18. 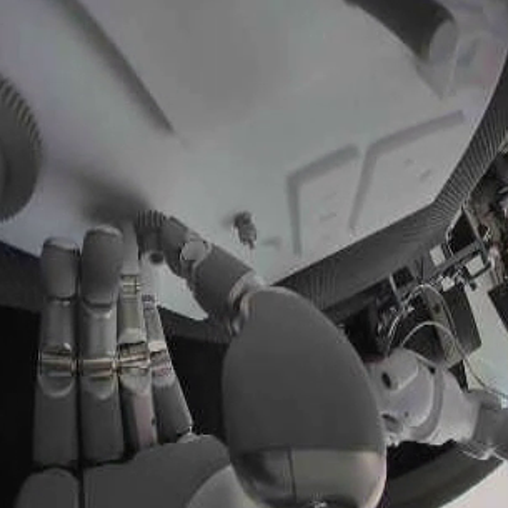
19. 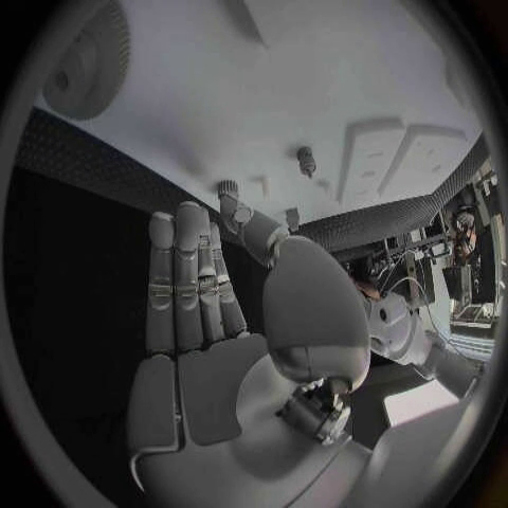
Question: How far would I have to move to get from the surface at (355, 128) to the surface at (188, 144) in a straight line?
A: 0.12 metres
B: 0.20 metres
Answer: A

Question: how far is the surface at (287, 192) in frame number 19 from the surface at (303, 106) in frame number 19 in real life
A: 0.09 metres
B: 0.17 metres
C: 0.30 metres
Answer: A

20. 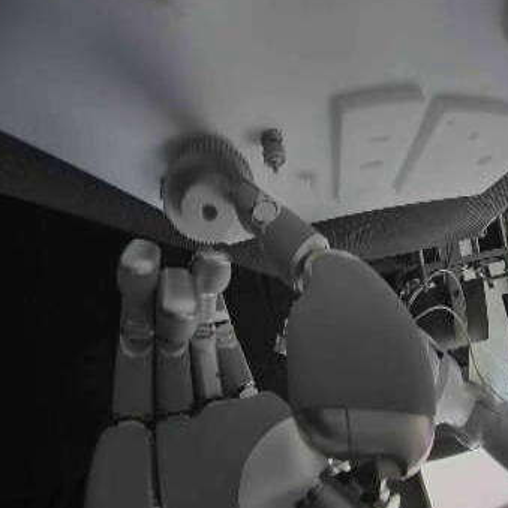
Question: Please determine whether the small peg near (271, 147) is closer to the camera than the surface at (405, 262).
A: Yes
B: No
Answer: A

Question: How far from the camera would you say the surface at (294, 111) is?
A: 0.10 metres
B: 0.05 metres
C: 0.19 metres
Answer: A

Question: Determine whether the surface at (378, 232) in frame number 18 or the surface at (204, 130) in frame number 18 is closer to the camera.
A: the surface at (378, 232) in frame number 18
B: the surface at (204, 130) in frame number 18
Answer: B

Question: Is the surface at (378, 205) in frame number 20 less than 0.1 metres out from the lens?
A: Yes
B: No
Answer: B

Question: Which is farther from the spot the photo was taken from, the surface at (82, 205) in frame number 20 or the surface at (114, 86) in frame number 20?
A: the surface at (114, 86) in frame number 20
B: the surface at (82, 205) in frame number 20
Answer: B

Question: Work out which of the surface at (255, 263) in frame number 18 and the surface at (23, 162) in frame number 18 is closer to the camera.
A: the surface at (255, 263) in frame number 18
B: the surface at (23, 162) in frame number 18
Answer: B

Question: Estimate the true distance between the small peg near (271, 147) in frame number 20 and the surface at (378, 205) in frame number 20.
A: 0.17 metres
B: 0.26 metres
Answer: A

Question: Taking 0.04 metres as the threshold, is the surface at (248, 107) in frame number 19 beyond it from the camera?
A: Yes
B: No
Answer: A

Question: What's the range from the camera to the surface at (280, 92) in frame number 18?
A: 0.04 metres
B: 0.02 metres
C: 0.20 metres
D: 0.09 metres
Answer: D

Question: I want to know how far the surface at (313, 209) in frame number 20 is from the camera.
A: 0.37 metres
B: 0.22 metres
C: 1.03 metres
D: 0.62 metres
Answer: B

